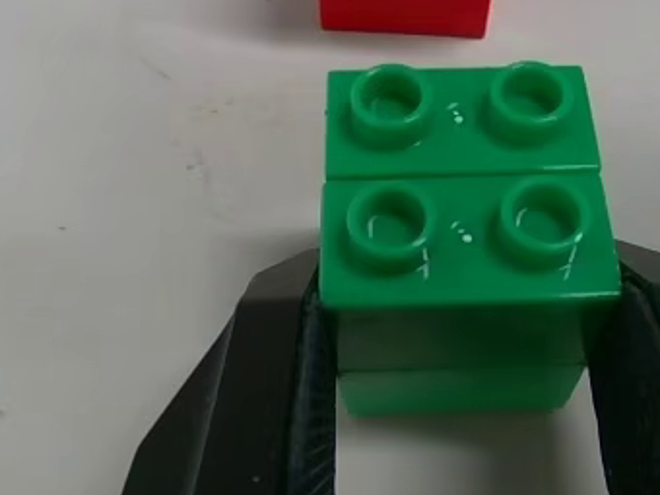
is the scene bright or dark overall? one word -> Bright
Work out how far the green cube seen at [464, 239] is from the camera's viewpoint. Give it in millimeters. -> 82 millimeters
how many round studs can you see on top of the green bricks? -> There are four studs visible on top.
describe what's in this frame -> Green toy bricks sit between two black gripper fingers over a pale, slightly marked surface, with part of a red block at the top edge.
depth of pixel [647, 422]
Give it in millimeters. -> 74 millimeters
